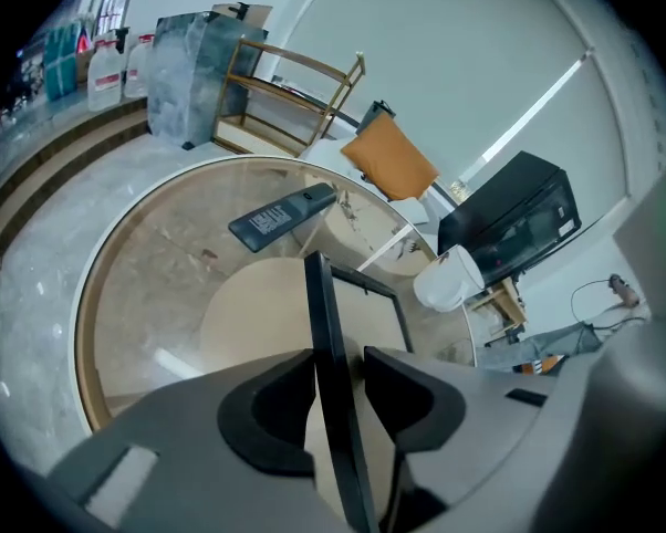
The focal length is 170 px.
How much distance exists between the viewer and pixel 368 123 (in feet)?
2.951

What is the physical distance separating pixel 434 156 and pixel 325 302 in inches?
60.95

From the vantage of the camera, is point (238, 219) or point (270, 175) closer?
point (238, 219)

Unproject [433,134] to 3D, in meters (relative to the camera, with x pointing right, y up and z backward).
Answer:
(0.746, 1.001, -0.947)

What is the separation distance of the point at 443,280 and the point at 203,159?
125.4cm

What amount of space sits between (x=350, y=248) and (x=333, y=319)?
0.373 metres

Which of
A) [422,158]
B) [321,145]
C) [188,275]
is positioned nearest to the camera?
[188,275]

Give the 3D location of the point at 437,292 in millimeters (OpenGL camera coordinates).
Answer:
(149, -37, -213)

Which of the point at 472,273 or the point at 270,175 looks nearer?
the point at 472,273

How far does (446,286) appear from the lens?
0.201m

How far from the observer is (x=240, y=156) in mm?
230

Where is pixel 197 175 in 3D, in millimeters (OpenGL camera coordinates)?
(-193, 131, -184)

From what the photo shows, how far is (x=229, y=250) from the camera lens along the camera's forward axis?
0.320 m

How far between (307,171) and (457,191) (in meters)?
1.543

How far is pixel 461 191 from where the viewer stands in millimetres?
1196

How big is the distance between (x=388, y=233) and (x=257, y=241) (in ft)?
1.116

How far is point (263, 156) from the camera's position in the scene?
258mm

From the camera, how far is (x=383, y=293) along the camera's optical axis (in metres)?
0.159

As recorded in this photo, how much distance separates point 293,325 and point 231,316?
147 mm

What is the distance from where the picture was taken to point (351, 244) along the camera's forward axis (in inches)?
17.86

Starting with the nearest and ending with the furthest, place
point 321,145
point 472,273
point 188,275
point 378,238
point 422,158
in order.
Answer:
point 472,273, point 188,275, point 378,238, point 321,145, point 422,158

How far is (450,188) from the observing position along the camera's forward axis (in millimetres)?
1229

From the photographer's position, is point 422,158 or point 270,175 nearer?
point 270,175
